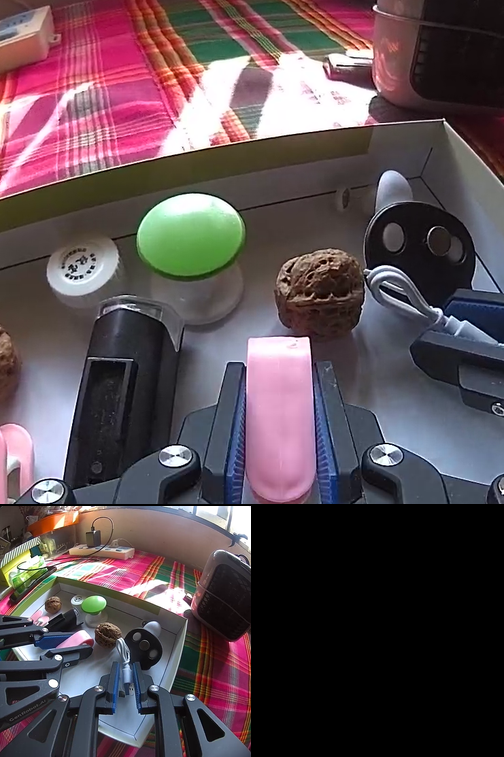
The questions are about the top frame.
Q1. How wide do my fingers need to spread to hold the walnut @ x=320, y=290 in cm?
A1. 2.8

